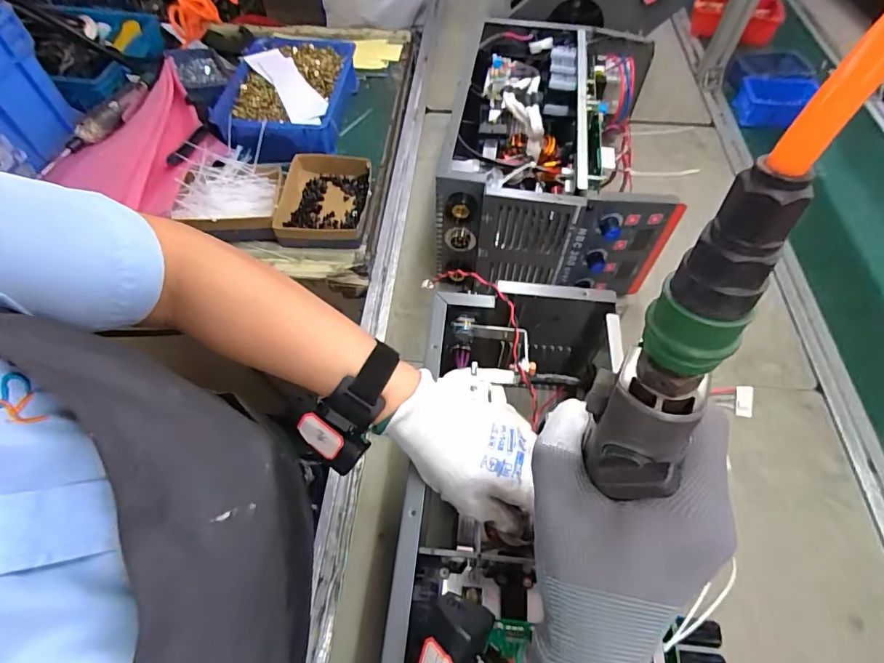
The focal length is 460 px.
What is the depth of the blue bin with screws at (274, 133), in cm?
88.1
